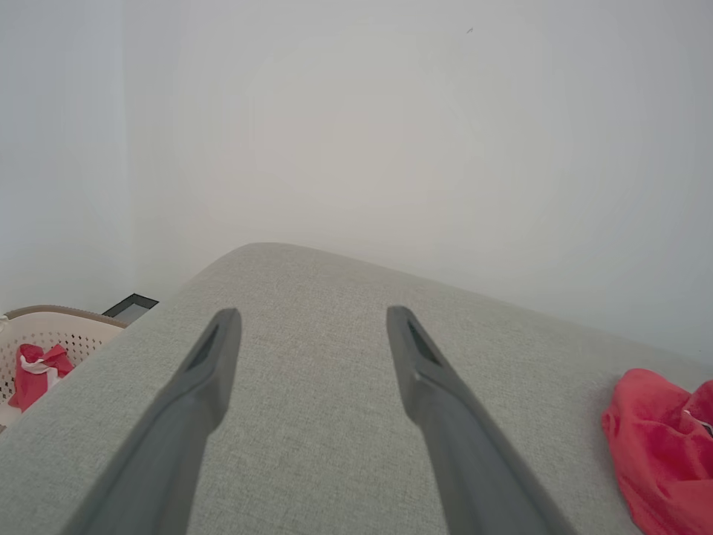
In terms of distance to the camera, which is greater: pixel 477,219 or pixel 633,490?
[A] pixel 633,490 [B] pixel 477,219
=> [B] pixel 477,219
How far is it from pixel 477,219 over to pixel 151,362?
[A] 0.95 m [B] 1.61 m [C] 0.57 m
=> [C] 0.57 m
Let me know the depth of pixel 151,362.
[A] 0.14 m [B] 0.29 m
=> [B] 0.29 m
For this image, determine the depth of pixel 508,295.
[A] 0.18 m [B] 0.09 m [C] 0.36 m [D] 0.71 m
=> [D] 0.71 m
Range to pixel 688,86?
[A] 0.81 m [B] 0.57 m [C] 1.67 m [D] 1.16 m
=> [B] 0.57 m
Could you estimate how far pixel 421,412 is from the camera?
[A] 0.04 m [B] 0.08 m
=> [B] 0.08 m
